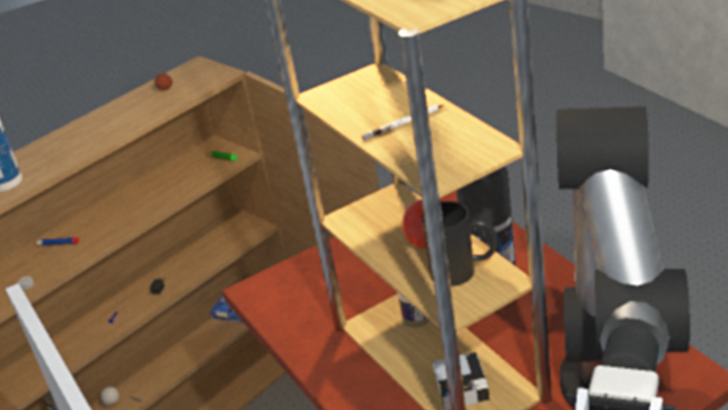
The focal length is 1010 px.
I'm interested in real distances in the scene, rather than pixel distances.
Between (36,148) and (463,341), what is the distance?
3.616 ft

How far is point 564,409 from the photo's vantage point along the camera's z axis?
4.930 ft

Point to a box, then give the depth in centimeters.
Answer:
[471,380], 153.2 centimeters

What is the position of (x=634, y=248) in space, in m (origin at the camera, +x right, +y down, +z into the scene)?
(0.347, 0.057, 1.271)

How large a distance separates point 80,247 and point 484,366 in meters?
1.090

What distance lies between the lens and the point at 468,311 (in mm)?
1372

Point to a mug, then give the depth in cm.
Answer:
(460, 242), 138.2 cm

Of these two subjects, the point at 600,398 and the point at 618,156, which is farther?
the point at 618,156

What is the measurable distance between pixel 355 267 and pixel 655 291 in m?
0.716

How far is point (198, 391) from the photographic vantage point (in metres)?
2.835

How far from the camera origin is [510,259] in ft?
5.565

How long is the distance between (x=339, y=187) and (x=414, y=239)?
33.38 inches

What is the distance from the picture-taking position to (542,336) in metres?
1.442

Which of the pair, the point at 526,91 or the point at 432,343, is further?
the point at 432,343

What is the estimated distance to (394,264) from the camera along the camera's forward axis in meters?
1.482

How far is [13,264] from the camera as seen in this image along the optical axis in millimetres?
2285

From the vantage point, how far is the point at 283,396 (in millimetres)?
2786

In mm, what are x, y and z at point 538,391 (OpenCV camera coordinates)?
(264, 281, 1511)
